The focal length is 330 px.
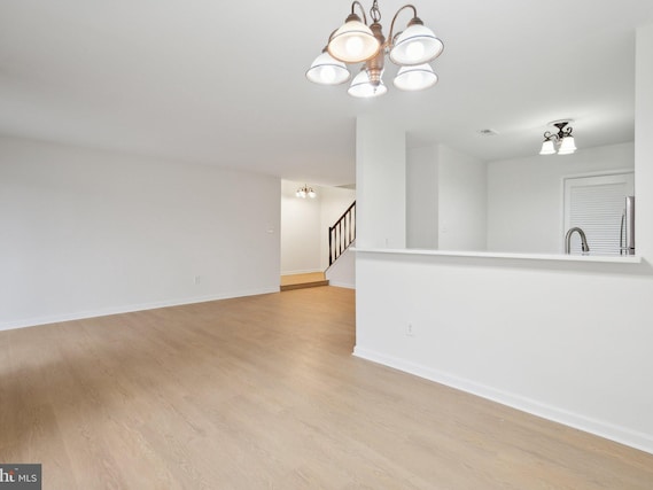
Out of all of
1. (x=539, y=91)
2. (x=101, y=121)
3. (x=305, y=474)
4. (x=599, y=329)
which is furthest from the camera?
(x=101, y=121)

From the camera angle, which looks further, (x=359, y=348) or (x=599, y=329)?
(x=359, y=348)

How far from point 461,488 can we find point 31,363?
384cm

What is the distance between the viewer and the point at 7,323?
14.0ft

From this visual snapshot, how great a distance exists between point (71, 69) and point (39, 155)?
9.23 feet

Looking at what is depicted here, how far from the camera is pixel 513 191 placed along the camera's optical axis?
5355mm

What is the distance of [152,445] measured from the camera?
6.30ft

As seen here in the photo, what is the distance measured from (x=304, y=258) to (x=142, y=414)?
25.1ft

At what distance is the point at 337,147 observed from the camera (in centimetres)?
464

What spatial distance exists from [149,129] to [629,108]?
5180mm

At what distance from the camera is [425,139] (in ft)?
14.0

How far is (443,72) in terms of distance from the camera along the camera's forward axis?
249cm

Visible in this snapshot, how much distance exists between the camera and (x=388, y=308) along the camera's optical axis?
124 inches

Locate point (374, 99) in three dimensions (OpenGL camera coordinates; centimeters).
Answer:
(44, 133, -298)

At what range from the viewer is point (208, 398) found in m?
2.48

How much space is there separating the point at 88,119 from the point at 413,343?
4149 mm

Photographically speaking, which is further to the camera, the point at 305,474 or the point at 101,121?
the point at 101,121

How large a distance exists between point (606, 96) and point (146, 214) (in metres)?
6.10

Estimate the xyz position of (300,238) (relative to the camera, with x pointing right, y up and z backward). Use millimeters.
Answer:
(-779, 204, -9687)

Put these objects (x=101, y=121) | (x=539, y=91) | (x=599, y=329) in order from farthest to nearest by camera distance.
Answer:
1. (x=101, y=121)
2. (x=539, y=91)
3. (x=599, y=329)

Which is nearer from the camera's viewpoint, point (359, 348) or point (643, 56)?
point (643, 56)

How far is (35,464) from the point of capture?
5.80 feet

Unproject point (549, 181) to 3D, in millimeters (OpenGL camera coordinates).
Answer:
(3438, 974, -5004)
